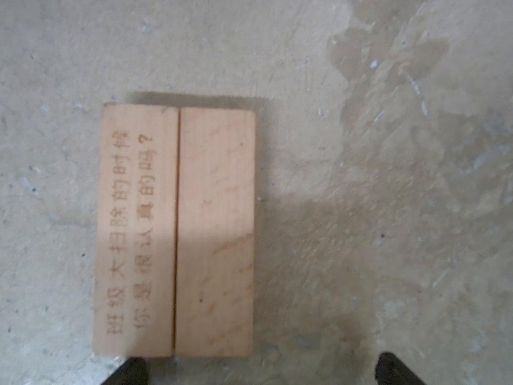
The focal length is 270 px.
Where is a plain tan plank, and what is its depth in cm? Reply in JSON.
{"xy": [217, 137], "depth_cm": 8.8}
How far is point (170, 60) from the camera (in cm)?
10.1
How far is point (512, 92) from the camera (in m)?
0.108
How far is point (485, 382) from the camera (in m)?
0.107
